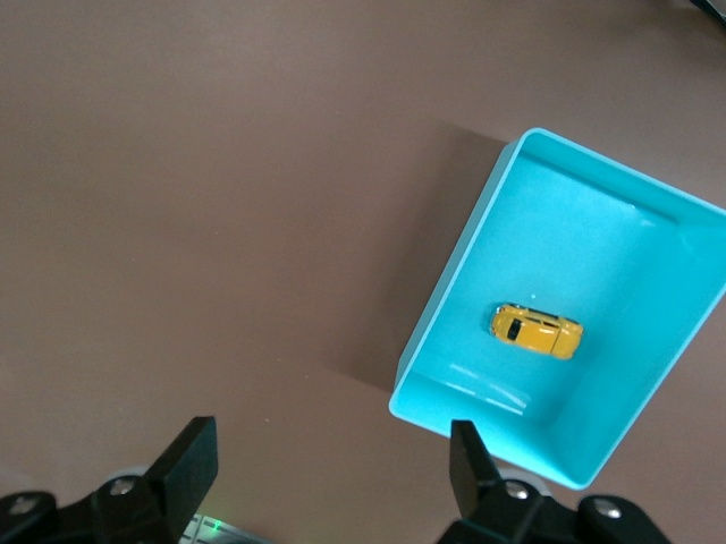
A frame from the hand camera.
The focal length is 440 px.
### Does the yellow beetle car appear on the right-hand side relative to the gripper?
A: Yes
B: No
A

### Does the turquoise rectangular plastic bin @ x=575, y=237 appear on the right-hand side relative to the gripper?
A: Yes
B: No
A

### Homework: given the wrist camera view, must the robot's hand move up or down to point directly at the turquoise rectangular plastic bin?
A: down
B: up
B

### How far ahead, along the approach direction, is the turquoise rectangular plastic bin from the gripper fingers?
A: 0.171 meters
B: 0.349 meters
B

### The yellow beetle car: still ahead of the fingertips after they advance 0.22 meters in the direction they face?
A: Yes
B: No
A

